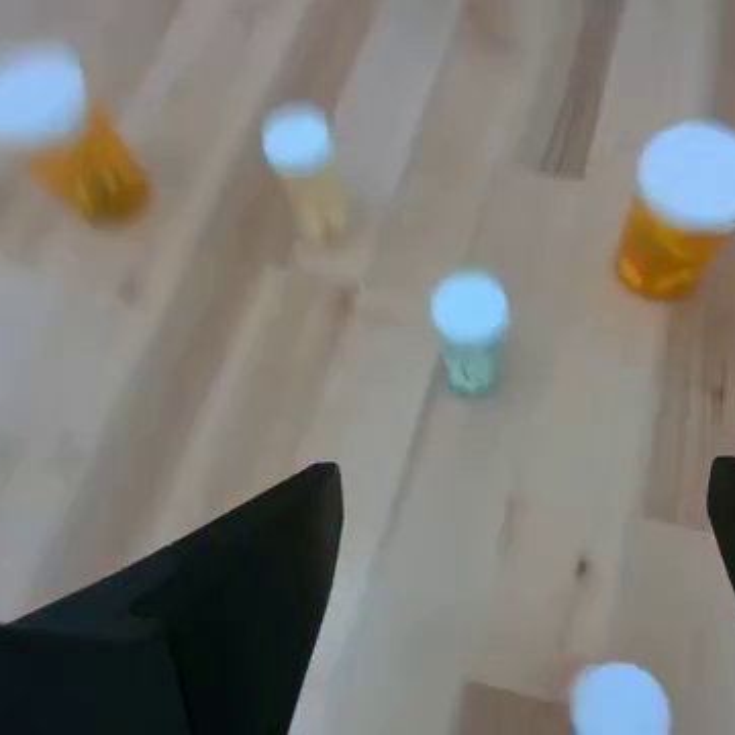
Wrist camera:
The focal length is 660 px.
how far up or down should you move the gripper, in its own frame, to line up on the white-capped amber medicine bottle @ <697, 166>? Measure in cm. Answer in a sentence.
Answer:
The gripper's vertical error to the white-capped amber medicine bottle @ <697, 166>, expressed in its own frame, is 4.5 cm up.
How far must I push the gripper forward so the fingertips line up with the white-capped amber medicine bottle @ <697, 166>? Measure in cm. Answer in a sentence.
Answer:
To be level with the white-capped amber medicine bottle @ <697, 166>, the gripper must still advance 15.8 cm.
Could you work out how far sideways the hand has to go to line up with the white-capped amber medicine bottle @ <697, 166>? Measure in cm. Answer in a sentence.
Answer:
Seen from the wrist camera, the white-capped amber medicine bottle @ <697, 166> is offset from the fingertips by 7.6 cm right.
